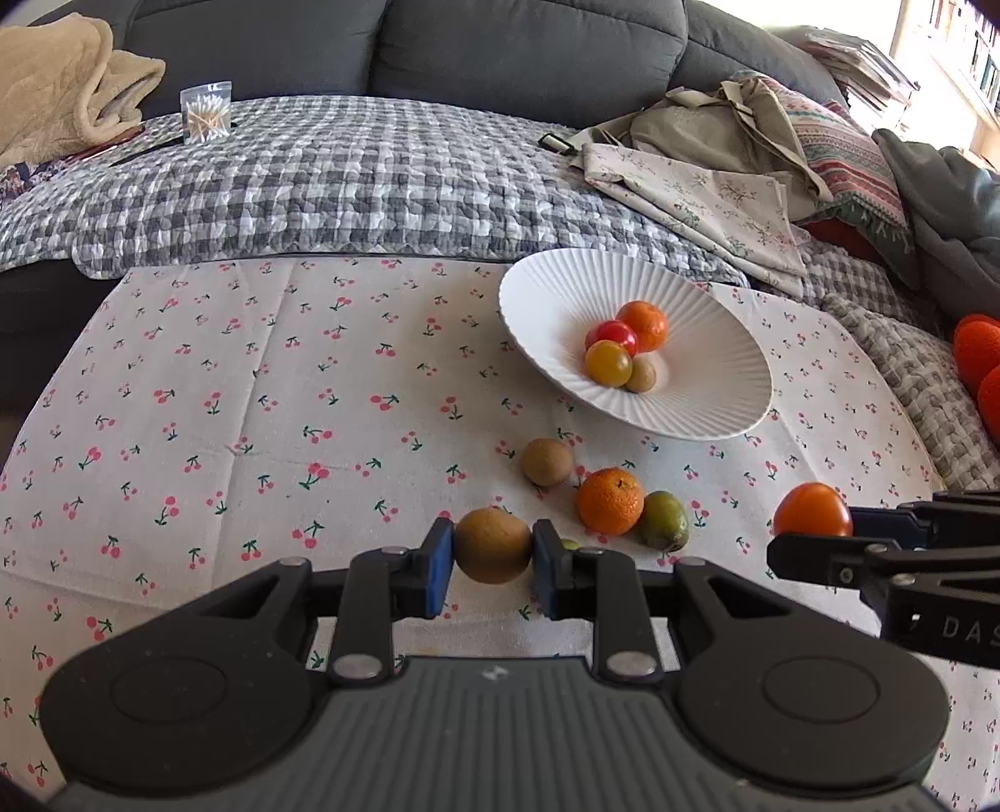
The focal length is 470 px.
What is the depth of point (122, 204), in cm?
32.8
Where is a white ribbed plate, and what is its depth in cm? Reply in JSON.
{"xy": [719, 388], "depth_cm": 31.8}
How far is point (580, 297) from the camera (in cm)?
37.1
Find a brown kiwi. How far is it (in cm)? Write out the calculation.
Position in the image: (492, 545)
Opposite edges: (492, 506), (492, 584)
Size in the image = 584 - 506 = 78 px
Physical size: about 2.6 cm
Distance from the camera = focal length * physical size / size in the image = 470 * 2.6 / 78 = 15.7 cm
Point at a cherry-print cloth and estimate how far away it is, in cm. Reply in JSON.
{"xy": [250, 375], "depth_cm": 28.1}
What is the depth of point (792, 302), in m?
0.457
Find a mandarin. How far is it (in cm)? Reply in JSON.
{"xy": [610, 509], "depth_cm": 23.4}
